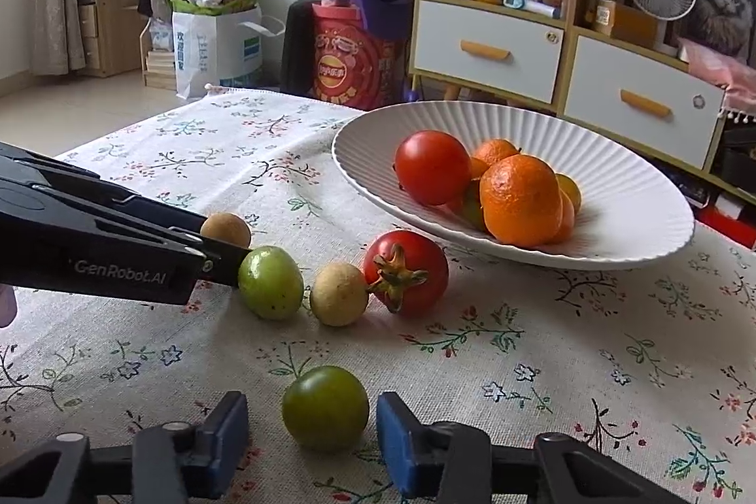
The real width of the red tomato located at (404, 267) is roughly 3.6cm.
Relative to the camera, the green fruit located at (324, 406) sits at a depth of 14.5cm.
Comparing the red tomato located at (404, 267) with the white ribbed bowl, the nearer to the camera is the red tomato.
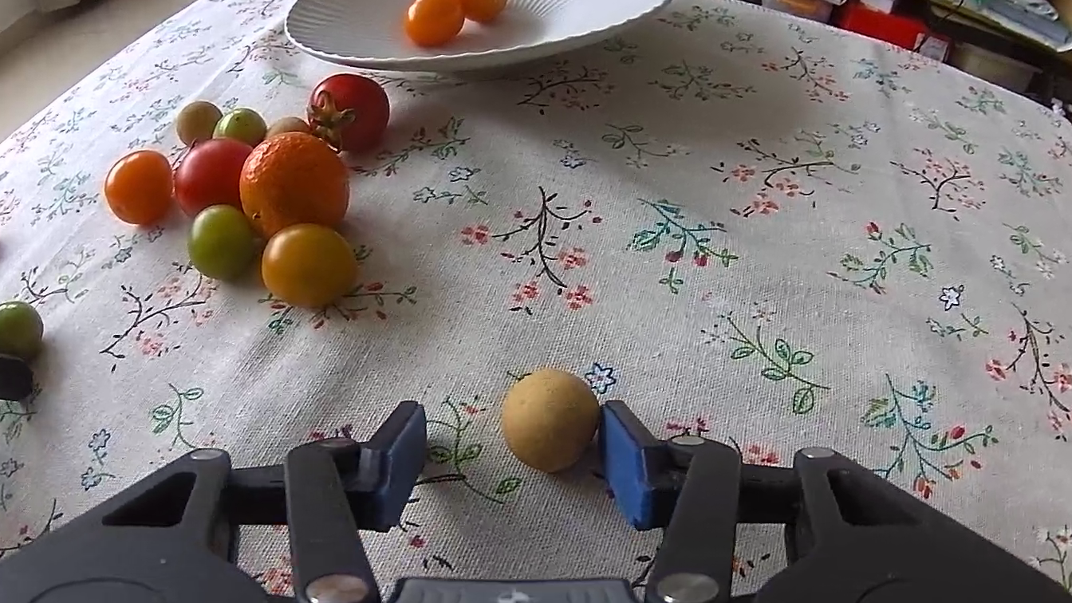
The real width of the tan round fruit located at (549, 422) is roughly 2.4cm.
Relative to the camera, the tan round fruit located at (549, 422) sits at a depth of 14.3cm.
